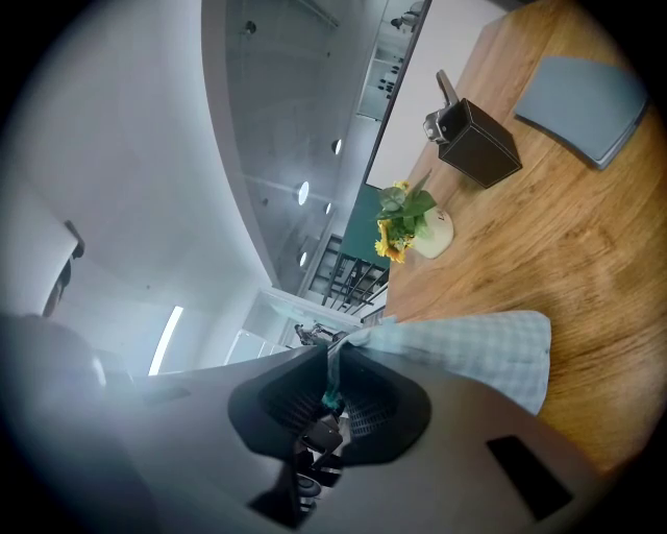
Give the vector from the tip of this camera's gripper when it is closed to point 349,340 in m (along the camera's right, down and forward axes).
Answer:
(0.017, -0.005, -0.006)

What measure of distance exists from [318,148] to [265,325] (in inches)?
205.23

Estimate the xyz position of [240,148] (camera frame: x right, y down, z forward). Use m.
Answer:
(-1.607, -2.032, 2.052)

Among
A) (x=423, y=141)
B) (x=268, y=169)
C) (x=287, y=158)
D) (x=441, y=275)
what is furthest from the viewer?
(x=287, y=158)

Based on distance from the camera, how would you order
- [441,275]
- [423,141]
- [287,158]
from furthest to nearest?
[287,158], [423,141], [441,275]

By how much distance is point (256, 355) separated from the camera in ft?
8.71

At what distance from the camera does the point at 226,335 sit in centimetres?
259.5

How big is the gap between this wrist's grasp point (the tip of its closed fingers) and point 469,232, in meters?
0.32

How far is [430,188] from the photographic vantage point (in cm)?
44.4

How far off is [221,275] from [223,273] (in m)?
0.06

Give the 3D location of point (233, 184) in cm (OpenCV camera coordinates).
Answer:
(-93.8, -78.4, 121.5)

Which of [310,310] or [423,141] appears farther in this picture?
[310,310]

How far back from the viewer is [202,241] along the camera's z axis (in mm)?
2090

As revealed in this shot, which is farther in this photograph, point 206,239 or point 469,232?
point 206,239

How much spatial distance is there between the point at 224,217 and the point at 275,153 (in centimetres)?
236.9

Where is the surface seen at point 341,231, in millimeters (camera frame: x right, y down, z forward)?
(223, -1370, 5649)

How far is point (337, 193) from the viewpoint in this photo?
213.96 inches

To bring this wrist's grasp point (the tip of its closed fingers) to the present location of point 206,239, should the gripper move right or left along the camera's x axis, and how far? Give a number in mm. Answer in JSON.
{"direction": "left", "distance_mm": 2060}

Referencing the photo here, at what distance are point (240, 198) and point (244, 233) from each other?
0.52 m

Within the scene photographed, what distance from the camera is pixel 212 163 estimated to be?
990 mm

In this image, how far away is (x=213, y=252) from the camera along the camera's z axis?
2.38m

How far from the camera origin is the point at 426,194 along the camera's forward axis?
23.7 centimetres

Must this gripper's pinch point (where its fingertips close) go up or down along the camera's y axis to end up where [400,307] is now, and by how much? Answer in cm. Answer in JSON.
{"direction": "down", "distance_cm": 6.1}

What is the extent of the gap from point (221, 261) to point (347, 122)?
492.3cm

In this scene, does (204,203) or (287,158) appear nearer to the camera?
(204,203)

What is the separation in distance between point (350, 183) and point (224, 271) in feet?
15.85

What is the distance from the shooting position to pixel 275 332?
3.48 meters
